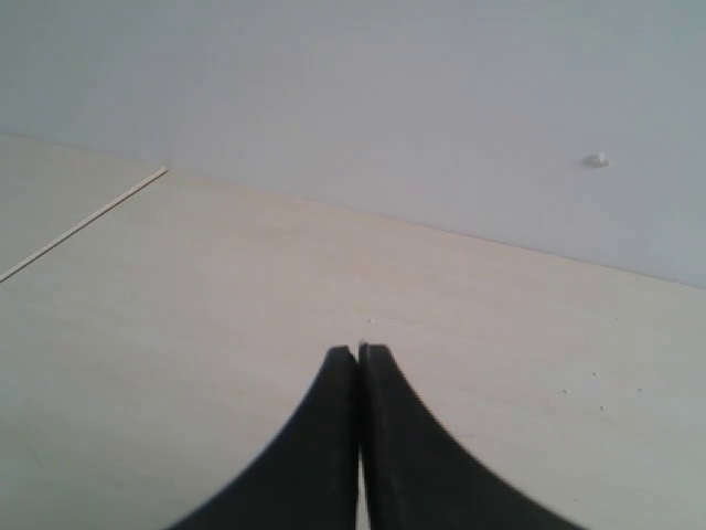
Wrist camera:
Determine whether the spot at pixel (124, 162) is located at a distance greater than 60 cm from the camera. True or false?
true
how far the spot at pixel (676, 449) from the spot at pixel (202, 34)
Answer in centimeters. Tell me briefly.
Somewhere around 60.0 cm.
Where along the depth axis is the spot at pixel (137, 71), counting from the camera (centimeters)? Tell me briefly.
65.0 cm from the camera.
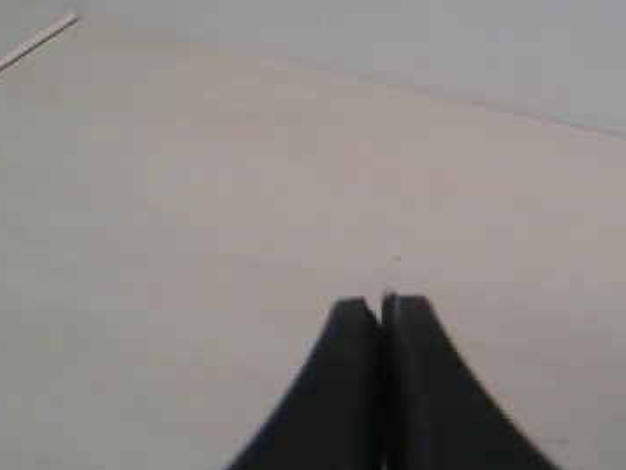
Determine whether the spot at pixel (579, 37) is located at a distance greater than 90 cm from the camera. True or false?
false
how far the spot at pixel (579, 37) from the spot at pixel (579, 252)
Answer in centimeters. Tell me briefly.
Somewhere around 18.5 cm.
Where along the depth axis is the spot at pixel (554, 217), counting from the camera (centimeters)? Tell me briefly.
55.7 cm from the camera.
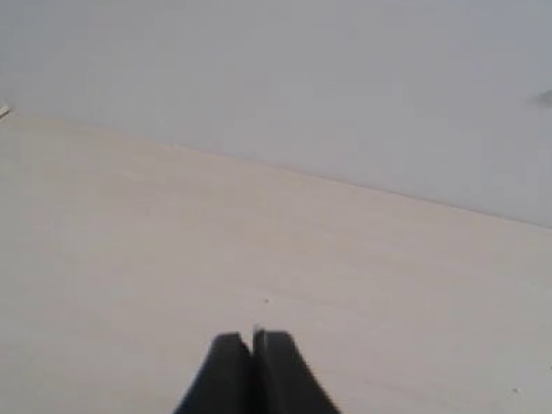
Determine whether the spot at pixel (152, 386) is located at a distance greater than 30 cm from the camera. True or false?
true
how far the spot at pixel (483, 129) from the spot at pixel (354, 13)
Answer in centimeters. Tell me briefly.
Somewhere around 16.1 cm.
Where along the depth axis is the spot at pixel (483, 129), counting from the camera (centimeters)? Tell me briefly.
64.3 cm from the camera.
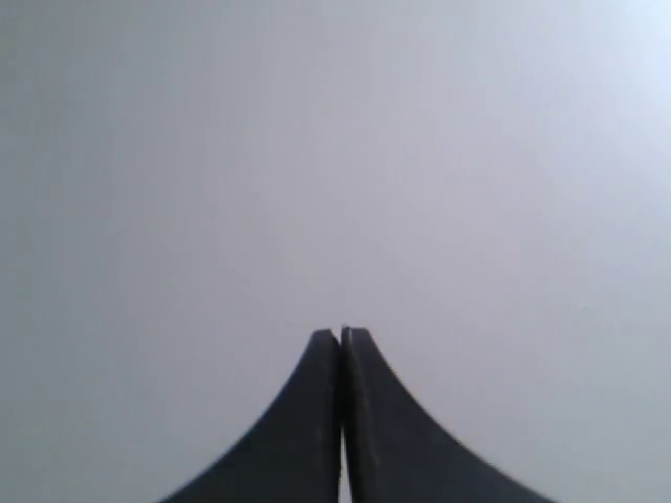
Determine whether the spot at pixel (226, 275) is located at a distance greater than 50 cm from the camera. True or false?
false
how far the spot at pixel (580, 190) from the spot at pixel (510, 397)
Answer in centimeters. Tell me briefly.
Somewhere around 17.3 cm.
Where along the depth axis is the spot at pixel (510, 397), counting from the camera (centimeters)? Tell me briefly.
40.6 cm from the camera.
